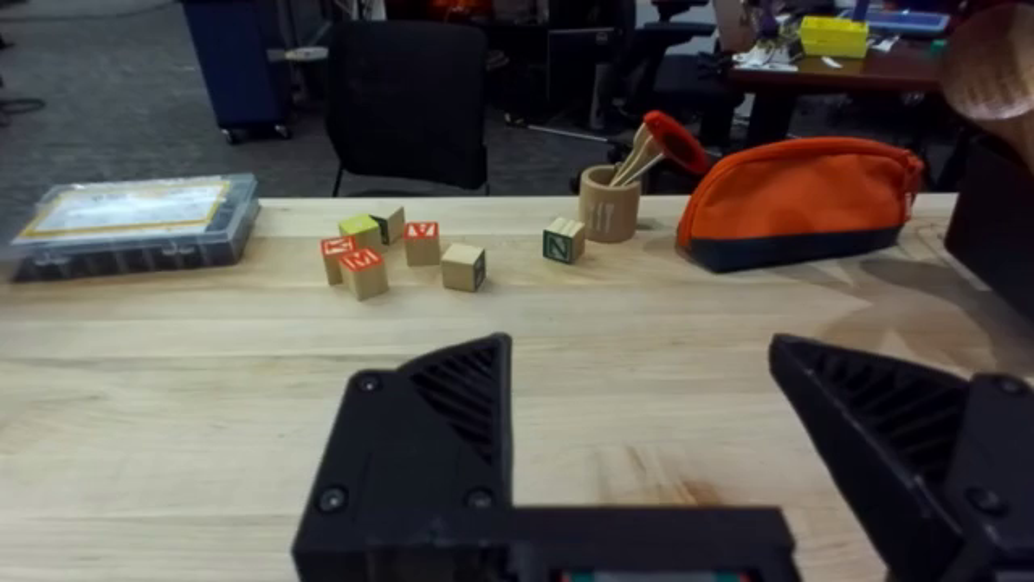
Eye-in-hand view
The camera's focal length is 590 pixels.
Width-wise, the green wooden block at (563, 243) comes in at 39 millimetres.
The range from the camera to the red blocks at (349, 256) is 507 millimetres.
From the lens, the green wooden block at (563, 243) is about 542 millimetres away.
